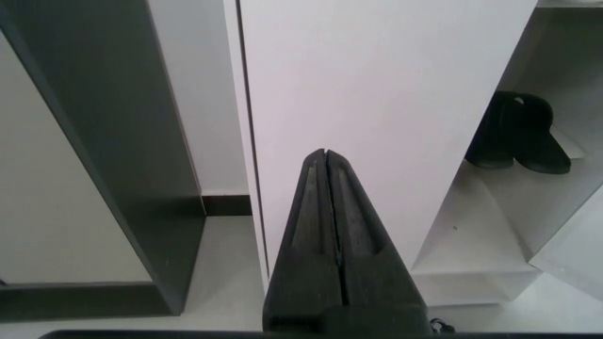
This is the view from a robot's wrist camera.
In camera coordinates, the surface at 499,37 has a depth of 10 in.
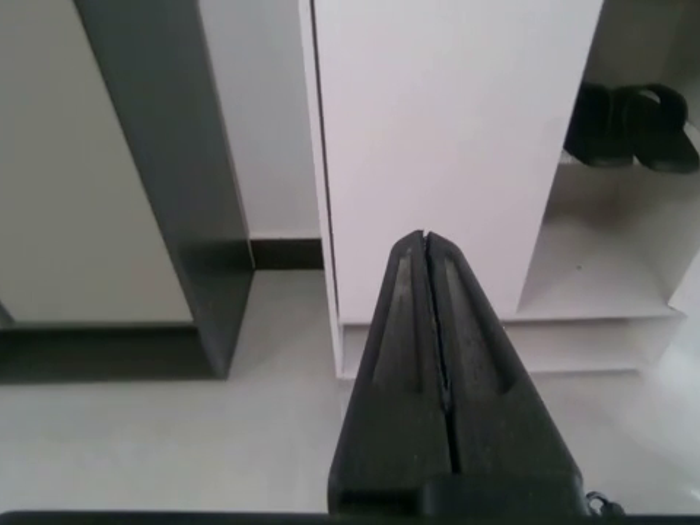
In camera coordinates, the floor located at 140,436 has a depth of 28 in.
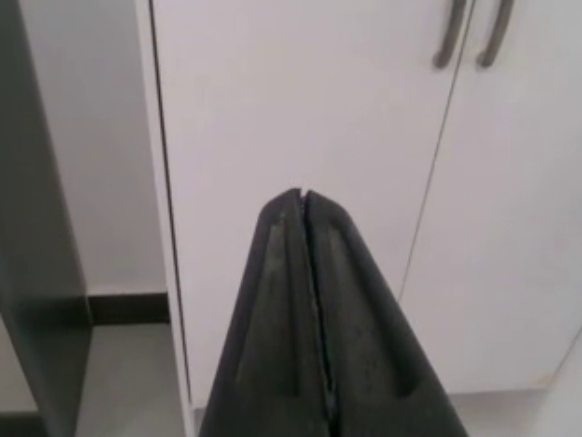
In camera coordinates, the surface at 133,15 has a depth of 28 in.
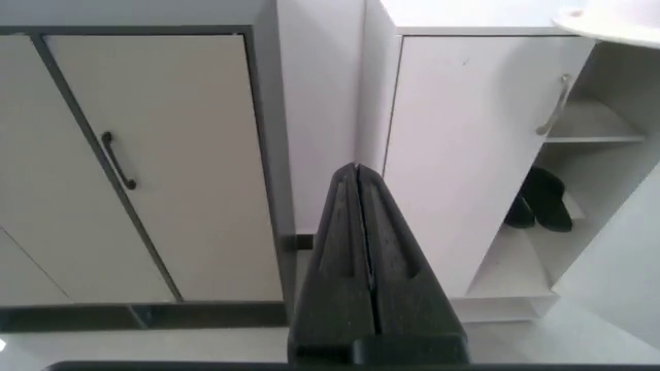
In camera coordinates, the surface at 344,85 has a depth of 29 in.
